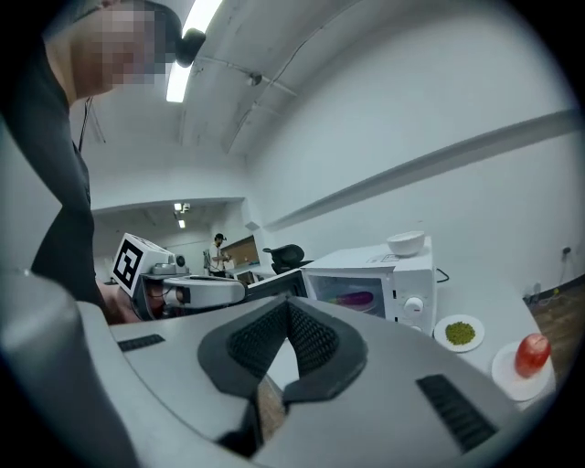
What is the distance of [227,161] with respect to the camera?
8.253ft

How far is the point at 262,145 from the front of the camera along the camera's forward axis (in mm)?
2221

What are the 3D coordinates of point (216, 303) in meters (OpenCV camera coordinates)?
(-0.089, 0.087, 0.143)

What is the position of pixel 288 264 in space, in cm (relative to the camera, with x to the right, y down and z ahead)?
(-1.7, 25.3, 100.6)

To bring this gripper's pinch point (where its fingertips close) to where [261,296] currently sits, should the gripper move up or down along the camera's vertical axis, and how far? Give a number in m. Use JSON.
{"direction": "down", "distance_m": 0.176}

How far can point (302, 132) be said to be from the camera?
1566mm

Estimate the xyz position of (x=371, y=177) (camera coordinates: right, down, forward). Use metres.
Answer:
(0.751, -0.491, 1.131)

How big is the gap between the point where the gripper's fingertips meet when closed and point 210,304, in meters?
0.101

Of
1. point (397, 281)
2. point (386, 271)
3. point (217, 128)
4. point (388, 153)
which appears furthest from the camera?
point (217, 128)

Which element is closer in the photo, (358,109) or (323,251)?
(358,109)

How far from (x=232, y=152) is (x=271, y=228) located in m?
1.804

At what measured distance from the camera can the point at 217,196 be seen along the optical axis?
7.670 feet

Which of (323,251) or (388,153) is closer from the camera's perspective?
(388,153)

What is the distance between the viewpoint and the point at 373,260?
34.7cm

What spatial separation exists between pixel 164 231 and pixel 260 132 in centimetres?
476.2

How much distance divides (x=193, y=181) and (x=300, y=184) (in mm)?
1911

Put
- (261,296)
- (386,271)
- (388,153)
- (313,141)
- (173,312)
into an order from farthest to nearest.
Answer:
(313,141)
(388,153)
(261,296)
(386,271)
(173,312)

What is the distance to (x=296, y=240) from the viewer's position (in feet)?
7.098

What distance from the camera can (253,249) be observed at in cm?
335.2

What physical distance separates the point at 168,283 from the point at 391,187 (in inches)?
59.38

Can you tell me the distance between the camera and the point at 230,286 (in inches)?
6.18

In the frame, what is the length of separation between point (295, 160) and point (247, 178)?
55.18 inches

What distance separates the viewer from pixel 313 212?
181.2 cm

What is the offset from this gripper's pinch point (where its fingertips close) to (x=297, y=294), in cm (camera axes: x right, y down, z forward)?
(3.4, 19.7, 40.1)

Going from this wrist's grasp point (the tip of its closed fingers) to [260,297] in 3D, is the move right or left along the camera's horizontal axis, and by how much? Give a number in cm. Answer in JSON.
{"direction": "left", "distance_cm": 9.9}

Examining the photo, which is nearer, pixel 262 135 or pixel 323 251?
pixel 323 251

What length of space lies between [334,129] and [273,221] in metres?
1.631
